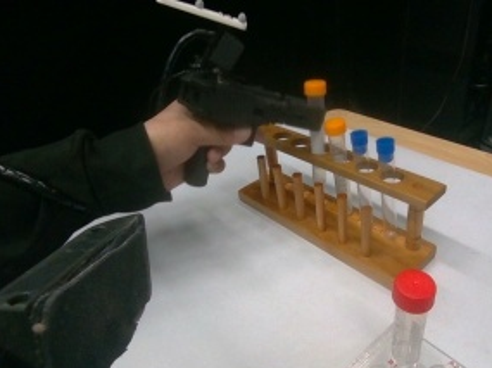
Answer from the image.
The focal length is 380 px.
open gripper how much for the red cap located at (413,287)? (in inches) 0.8
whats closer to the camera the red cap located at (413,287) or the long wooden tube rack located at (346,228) red cap
